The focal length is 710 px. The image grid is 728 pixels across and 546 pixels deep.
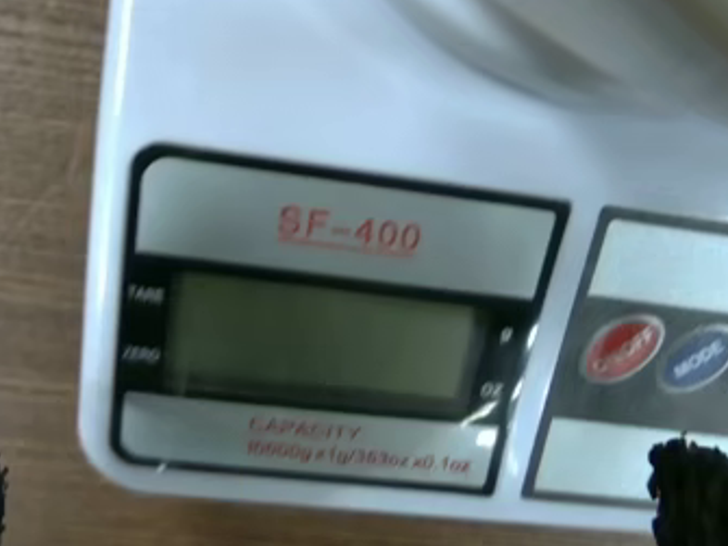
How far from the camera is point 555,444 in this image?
0.421 feet

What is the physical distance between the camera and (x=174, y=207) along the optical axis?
0.347ft

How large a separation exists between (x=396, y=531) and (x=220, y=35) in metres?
0.10

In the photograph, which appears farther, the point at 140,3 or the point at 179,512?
the point at 179,512

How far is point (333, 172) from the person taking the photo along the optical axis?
0.11m

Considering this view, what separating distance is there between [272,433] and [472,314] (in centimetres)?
3.9

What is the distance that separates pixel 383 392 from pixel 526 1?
6.6 cm

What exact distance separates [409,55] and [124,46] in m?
0.04

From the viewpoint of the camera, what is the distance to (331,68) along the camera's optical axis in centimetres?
10.2

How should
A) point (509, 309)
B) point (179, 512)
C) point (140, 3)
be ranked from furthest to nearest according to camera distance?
1. point (179, 512)
2. point (509, 309)
3. point (140, 3)

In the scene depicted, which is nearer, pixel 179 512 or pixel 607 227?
pixel 607 227

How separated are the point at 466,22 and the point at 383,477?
3.06 inches

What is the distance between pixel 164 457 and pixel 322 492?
2.8 cm

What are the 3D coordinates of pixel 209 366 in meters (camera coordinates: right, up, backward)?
(-0.025, -0.015, -0.115)

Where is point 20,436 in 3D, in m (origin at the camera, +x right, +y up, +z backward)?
(-0.065, -0.031, -0.134)

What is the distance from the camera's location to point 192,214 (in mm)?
106

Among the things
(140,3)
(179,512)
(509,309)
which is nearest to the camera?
(140,3)

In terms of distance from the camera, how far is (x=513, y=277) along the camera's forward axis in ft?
0.38

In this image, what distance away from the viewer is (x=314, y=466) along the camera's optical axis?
0.407 ft

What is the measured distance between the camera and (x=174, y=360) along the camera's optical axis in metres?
0.11

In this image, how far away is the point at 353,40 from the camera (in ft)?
0.33

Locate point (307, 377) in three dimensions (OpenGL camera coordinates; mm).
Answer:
(-9, -17, -118)

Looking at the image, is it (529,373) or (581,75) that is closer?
(581,75)
